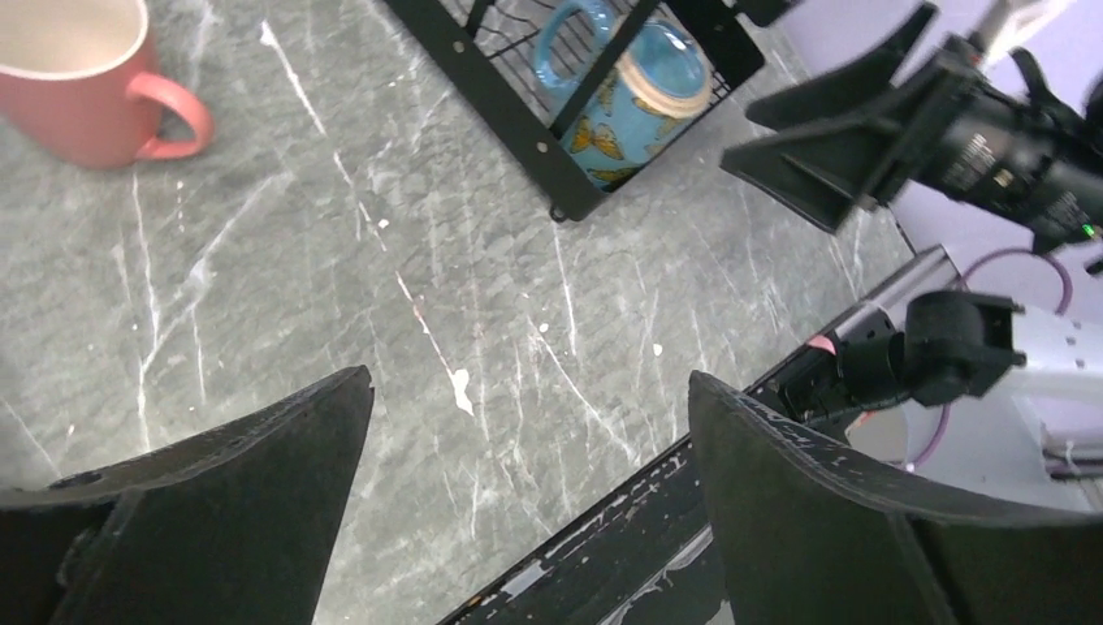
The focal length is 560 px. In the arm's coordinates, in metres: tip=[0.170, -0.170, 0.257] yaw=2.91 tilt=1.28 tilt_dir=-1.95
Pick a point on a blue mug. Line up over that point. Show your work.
Blue mug: at (653, 94)
Going straight down, the gripper lands at: (370, 464)
Gap right in the picture ~ 0.127 m
Gap up in the picture ~ 0.227 m
Picture right, in the arm's axes = (cos(yaw), sin(yaw)) = (cos(2.91), sin(2.91)) = (-0.973, 0.230)
Picture up, in the arm's axes = (-sin(yaw), cos(yaw)) = (-0.230, -0.973)
Move = gap right * picture right + gap up * picture up = 0.127 * (-0.973, 0.230) + 0.227 * (-0.230, -0.973) = (-0.176, -0.192) m
Target = tip + move = (0.170, -0.170) + (-0.176, -0.192) = (-0.006, -0.362) m
Distance to move = sqrt((-0.176)**2 + (-0.192)**2) = 0.260 m
Lined up before the move (within 0.02 m)? 0.260 >= 0.02, so no
